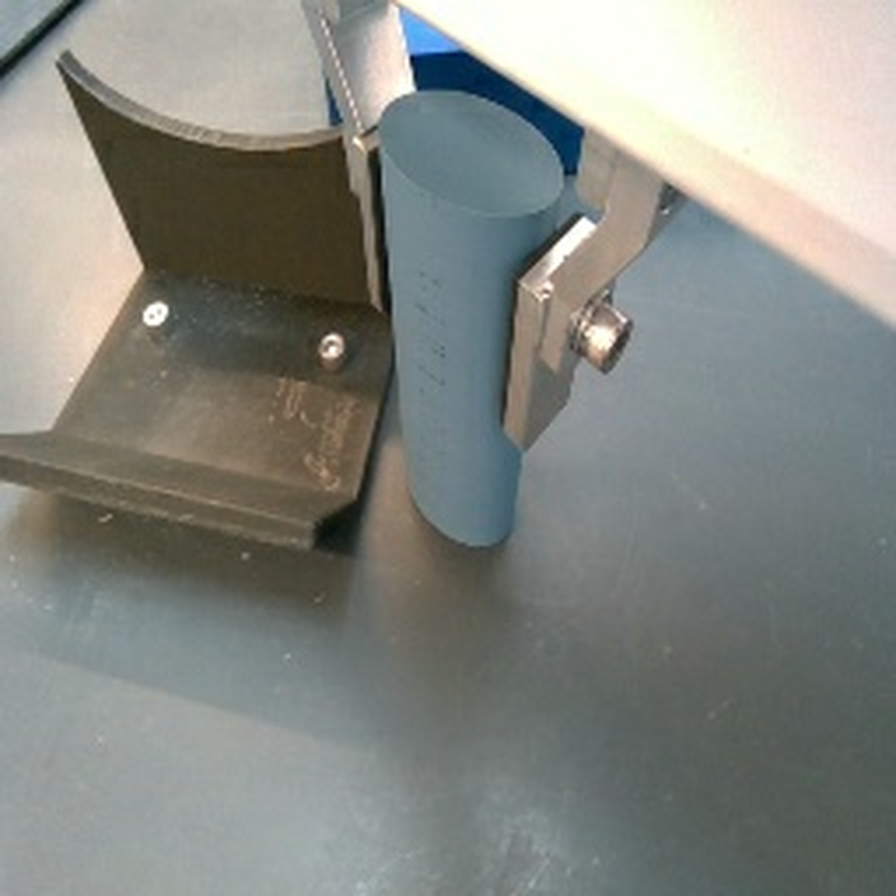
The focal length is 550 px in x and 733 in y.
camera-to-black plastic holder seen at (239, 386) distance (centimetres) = 20.9
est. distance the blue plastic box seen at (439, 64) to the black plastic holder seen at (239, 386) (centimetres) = 13.6
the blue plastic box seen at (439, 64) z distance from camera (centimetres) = 23.7
